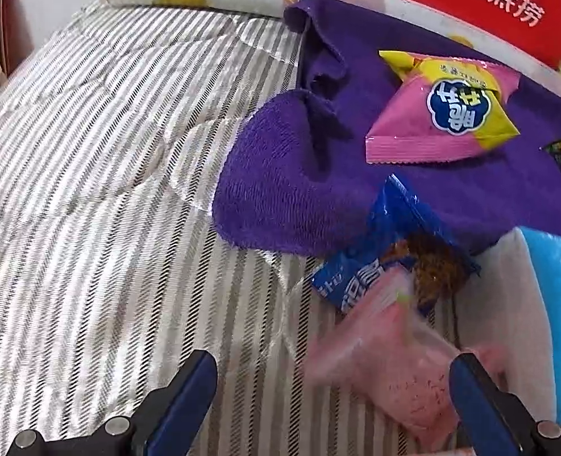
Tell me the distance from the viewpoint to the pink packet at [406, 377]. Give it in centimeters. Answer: 12 cm
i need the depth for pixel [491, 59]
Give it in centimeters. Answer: 25 cm
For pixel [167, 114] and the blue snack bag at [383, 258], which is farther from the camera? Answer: pixel [167, 114]
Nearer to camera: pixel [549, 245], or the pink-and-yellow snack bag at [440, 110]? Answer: pixel [549, 245]
